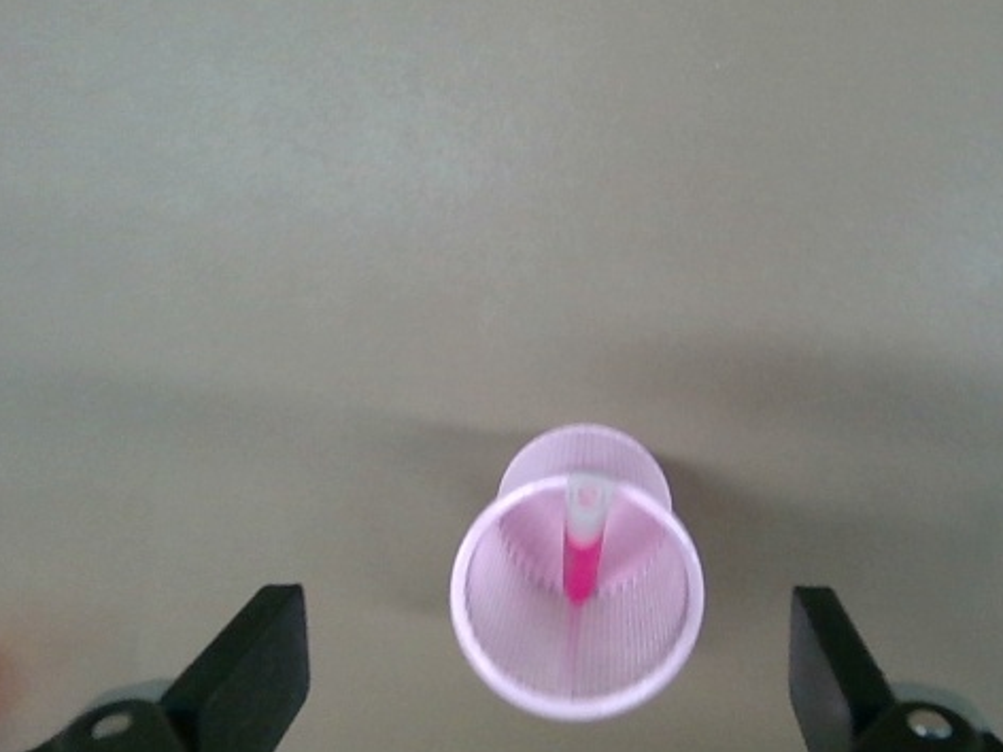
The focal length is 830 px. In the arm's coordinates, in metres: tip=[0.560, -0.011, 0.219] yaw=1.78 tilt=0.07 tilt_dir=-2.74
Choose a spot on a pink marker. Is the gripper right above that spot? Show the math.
Pink marker: pixel (587, 491)
Where the gripper would land: (576, 499)
Offset right in the image ~ 0.004 m
Offset up in the image ~ 0.003 m
Image right, in the arm's axes = (cos(yaw), sin(yaw)) = (cos(1.78), sin(1.78)) = (-0.208, 0.978)
Image up, in the arm's axes = (-sin(yaw), cos(yaw)) = (-0.978, -0.208)
Move = offset right * image right + offset up * image up = 0.004 * (-0.208, 0.978) + 0.003 * (-0.978, -0.208) = (-0.004, 0.003) m
Target = tip + move = (0.560, -0.011) + (-0.004, 0.003) = (0.556, -0.008) m
Length of the move = sqrt((-0.004)**2 + 0.003**2) = 0.005 m
Lined up (within 0.02 m)? 0.005 < 0.02, so yes
